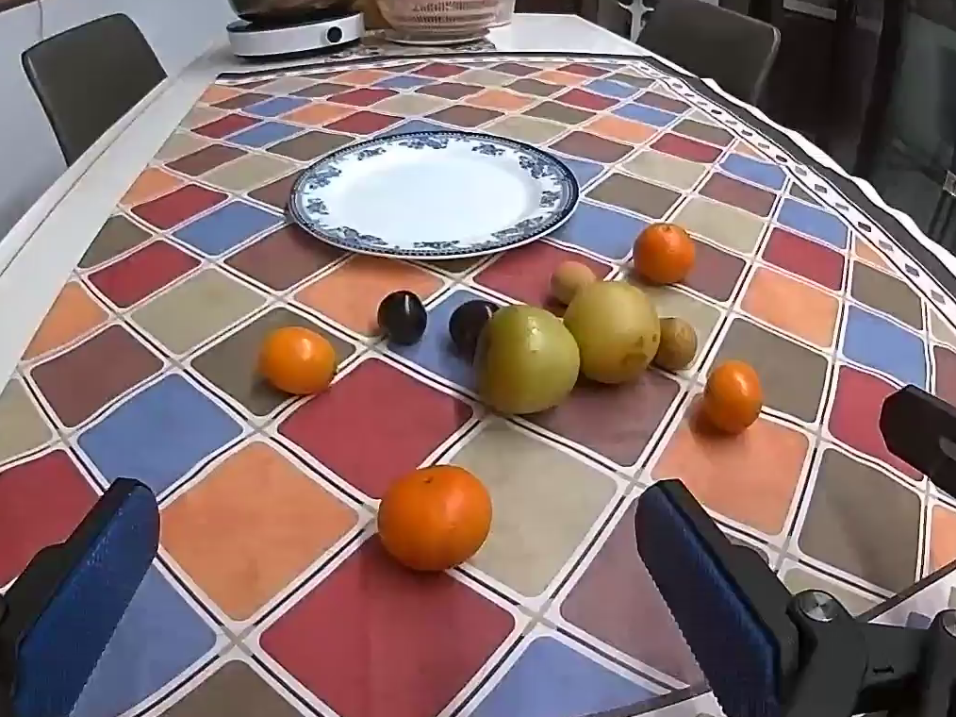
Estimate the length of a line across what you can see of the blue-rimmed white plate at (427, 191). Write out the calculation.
Physical size: about 21.7 cm
Opposite edges: (289, 198), (578, 189)
Size in the image = sqrt((578 - 289)^2 + (198 - 189)^2) = 289 px
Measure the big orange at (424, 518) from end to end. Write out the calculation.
Physical size: about 3.9 cm
Opposite edges: (378, 518), (490, 518)
Size in the image = 490 - 378 = 112 px
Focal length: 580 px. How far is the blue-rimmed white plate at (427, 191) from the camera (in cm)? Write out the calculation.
Depth = focal length * physical size / size in the image = 580 * 21.7 / 289 = 43.6 cm
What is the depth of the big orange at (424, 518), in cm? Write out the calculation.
Depth = focal length * physical size / size in the image = 580 * 3.9 / 112 = 20.2 cm
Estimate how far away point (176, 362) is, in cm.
30.4
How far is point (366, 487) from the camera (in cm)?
23.6
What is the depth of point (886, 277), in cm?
33.3
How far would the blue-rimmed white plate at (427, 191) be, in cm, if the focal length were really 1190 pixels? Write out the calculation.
Depth = focal length * physical size / size in the image = 1190 * 21.7 / 289 = 89.4 cm
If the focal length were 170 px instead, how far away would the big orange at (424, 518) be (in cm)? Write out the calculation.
Depth = focal length * physical size / size in the image = 170 * 3.9 / 112 = 5.9 cm
